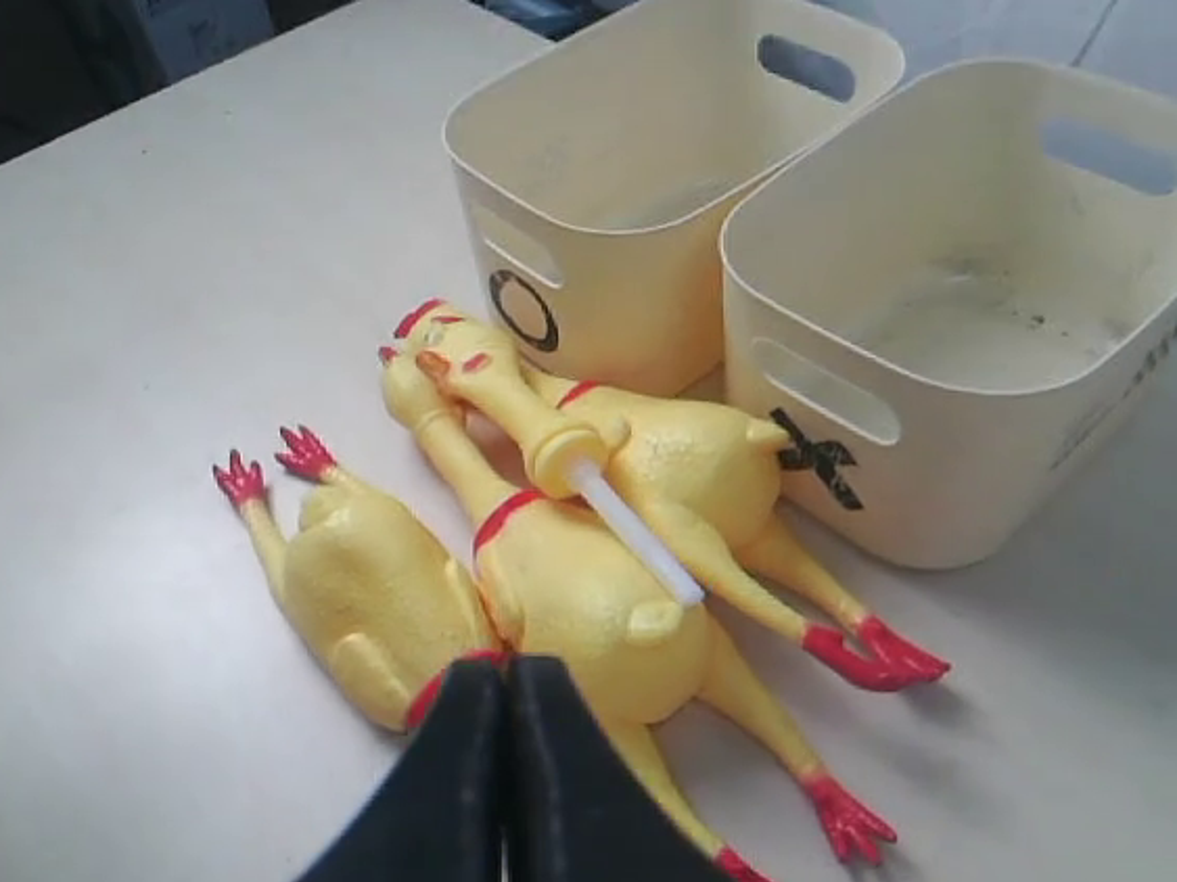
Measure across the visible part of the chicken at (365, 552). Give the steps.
Real span ~ 7.9 cm
Opposite edges: (290, 620), (410, 513)
Span in the image = sqrt((410 - 290)**2 + (620 - 513)**2) = 161 px
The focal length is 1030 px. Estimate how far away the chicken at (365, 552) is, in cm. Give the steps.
Distance = focal length * real span / span in the image = 1030 * 7.9 / 161 = 50.5 cm
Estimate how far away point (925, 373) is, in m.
0.612
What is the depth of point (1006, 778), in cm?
45.1
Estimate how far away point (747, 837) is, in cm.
44.8
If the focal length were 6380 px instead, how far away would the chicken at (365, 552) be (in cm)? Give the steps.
Distance = focal length * real span / span in the image = 6380 * 7.9 / 161 = 313.1 cm
